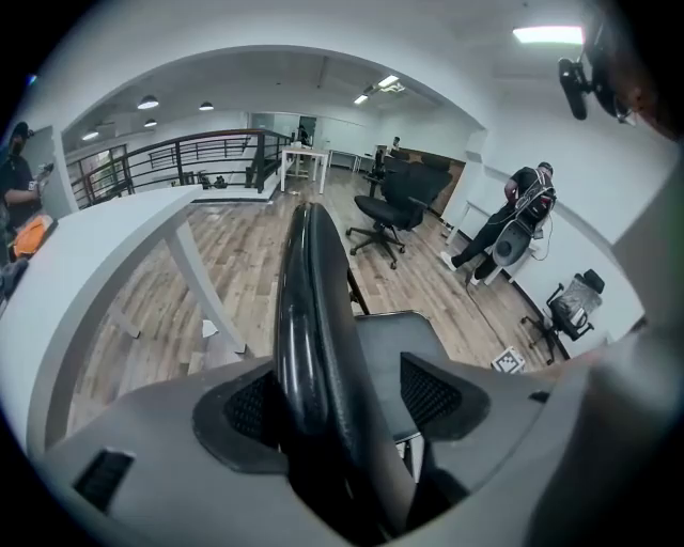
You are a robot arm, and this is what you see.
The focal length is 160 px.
(1) Distance from camera: which is greater, the surface at 441,266 or the surface at 403,271?
Solution: the surface at 441,266
(2) Distance from camera: which is greater, the surface at 419,332 or the surface at 416,287?
Solution: the surface at 416,287
(3) Distance from camera: which is greater, the surface at 275,291 or the surface at 219,229?
Solution: the surface at 219,229
(4) how far away is the surface at 470,237 from the camera in this shot
Solution: approximately 2.69 m
(5) Measure how far the surface at 219,229 and the surface at 441,266 are from each other.
Solution: approximately 2.56 m
